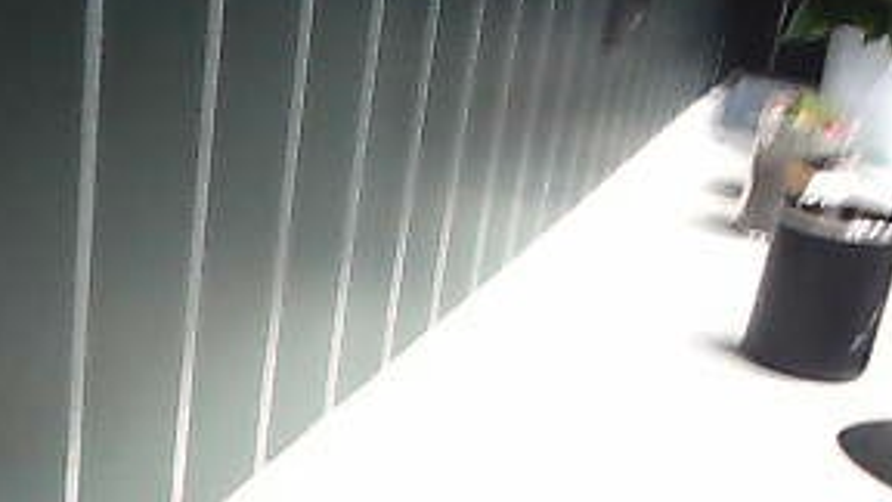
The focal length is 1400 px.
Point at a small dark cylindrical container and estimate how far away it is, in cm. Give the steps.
Pixel: (831, 258)
Edges: (798, 373), (847, 206)
Size in the image = √((847 - 798)² + (373 - 206)²) = 174 px
Real size ≈ 11.3 cm
Distance = focal length · real size / size in the image = 1400 · 11.3 / 174 = 90.9 cm
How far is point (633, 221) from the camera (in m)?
1.303
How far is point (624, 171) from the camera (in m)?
1.317
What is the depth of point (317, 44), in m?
0.543
